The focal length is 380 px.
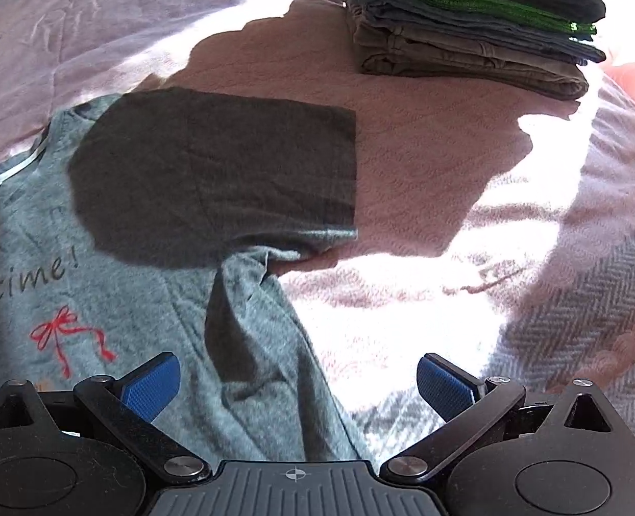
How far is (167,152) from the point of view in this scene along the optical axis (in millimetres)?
295

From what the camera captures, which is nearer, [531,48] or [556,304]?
[556,304]

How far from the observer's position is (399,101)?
0.352 m

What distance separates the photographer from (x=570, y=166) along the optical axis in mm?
307

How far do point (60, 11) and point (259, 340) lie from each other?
1.954 feet

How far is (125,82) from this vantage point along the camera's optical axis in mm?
331

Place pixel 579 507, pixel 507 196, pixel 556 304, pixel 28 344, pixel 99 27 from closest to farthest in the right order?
pixel 579 507 < pixel 28 344 < pixel 556 304 < pixel 507 196 < pixel 99 27

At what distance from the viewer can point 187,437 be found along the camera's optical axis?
0.208m

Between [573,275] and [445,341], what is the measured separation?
127 mm

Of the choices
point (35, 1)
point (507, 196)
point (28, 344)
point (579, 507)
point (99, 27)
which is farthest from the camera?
point (35, 1)

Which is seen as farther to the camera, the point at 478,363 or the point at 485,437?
the point at 478,363

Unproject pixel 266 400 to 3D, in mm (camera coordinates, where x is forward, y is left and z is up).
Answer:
(218, 30, -86)

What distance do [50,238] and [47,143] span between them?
4.43 inches

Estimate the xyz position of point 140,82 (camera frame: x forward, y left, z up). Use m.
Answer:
(0.330, 0.178, 0.181)

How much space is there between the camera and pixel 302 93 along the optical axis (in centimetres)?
34.8

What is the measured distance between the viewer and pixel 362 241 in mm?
276

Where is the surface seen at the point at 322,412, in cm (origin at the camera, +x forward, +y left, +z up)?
(21.1, -0.4, -9.0)

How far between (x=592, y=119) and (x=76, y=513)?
0.523 meters

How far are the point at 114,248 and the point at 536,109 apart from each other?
1.423 feet

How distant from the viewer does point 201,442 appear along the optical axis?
20.6 cm

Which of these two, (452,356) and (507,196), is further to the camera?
(507,196)

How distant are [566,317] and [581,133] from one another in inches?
8.88

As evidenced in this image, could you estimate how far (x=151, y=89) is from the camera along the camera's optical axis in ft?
1.070
